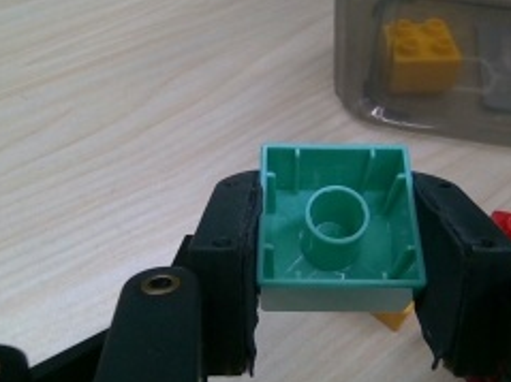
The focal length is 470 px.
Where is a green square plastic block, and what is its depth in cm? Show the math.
Position in the image: (334, 210)
Endpoints: (342, 146), (342, 310)
Span in the image = 310 - 146 = 164 px
True span: about 3.7 cm
Depth = focal length * true span / span in the image = 470 * 3.7 / 164 = 10.6 cm
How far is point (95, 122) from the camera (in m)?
0.23
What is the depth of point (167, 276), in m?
0.07
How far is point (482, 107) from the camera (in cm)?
22.7
